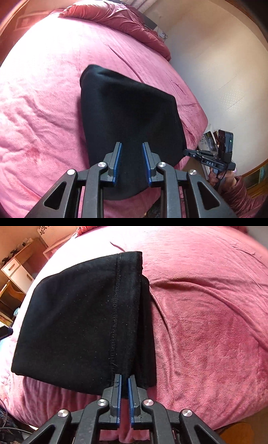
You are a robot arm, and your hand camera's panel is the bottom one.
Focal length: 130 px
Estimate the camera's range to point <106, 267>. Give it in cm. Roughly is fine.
16cm
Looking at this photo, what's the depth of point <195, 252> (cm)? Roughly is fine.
27cm
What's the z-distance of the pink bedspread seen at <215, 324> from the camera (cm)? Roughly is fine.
18cm
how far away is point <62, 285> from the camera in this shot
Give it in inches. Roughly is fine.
7in
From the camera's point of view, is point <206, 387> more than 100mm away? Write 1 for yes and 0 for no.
1
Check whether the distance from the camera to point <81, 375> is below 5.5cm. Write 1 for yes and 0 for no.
0
